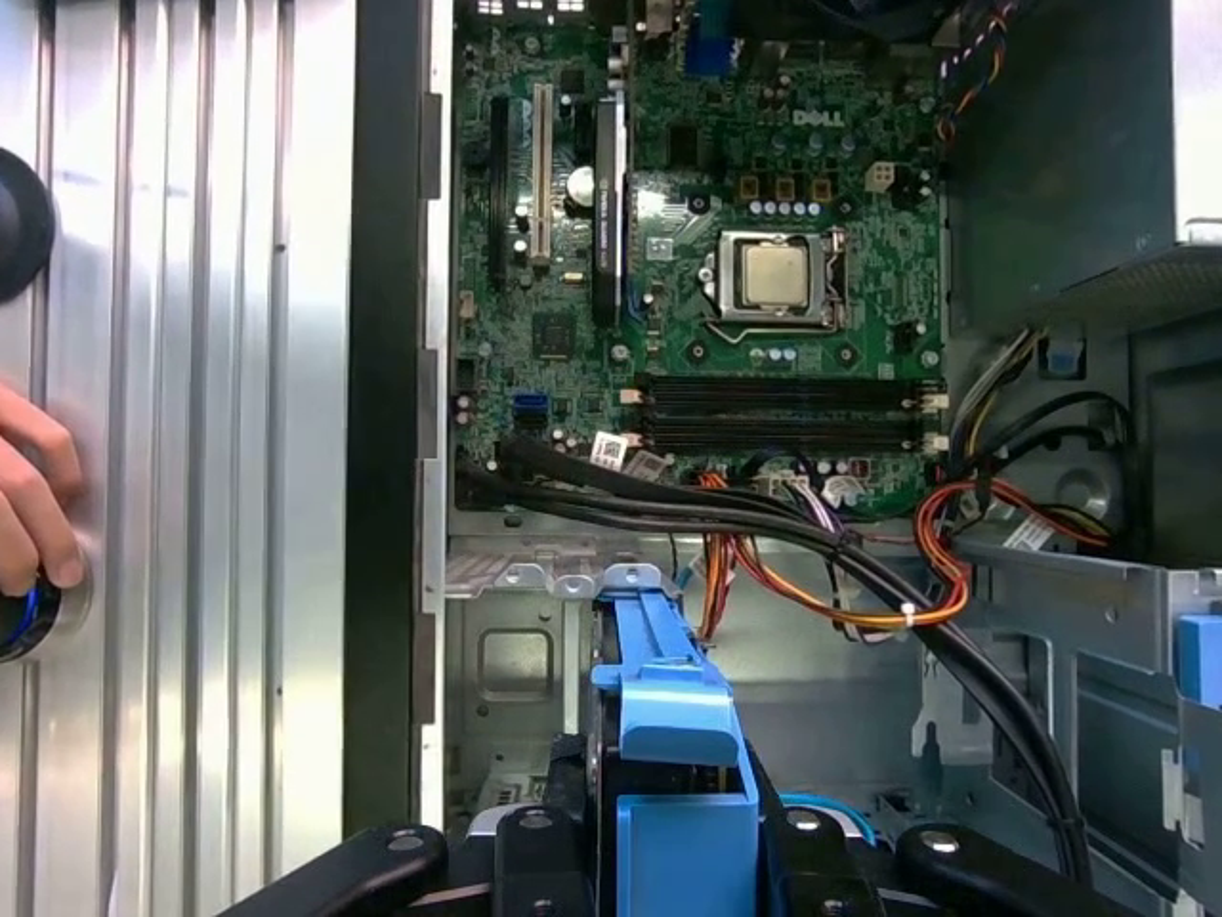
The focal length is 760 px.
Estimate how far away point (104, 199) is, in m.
0.381
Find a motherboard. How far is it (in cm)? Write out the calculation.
Pixel: (697, 230)
Edge pixels: (696, 469), (703, 40)
Size in the image = √((703 − 696)² + (469 − 40)²) = 429 px
Physical size ≈ 21.2 cm
Distance = focal length × physical size / size in the image = 760 × 21.2 / 429 = 37.6 cm
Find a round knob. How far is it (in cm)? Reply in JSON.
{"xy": [27, 211], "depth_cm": 37.2}
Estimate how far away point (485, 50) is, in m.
0.374
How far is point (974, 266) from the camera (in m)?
0.368
